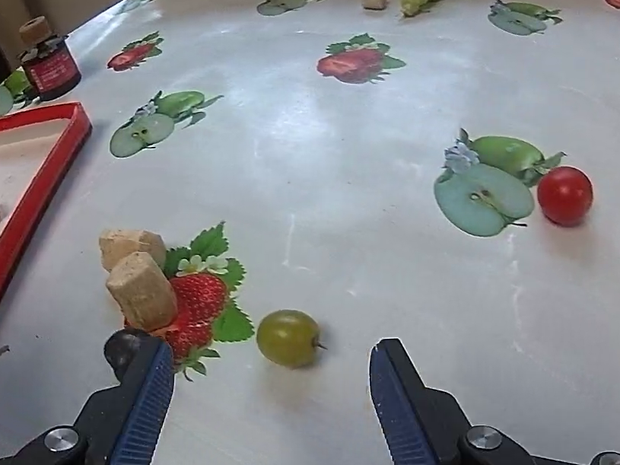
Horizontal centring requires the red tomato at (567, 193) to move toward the left.
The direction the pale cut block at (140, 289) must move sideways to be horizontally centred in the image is right.
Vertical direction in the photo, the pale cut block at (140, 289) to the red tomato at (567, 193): up.
